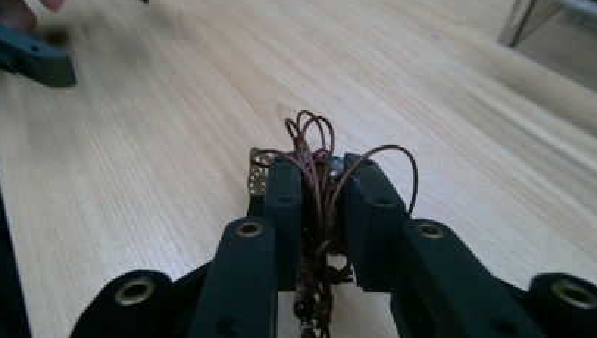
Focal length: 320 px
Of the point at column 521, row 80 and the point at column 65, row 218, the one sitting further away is the point at column 521, row 80.
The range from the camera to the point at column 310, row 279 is 89 mm.
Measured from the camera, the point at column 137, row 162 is 160 mm away.
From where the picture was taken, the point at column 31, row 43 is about 135 mm away.
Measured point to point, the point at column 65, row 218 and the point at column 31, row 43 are 78 mm apart.
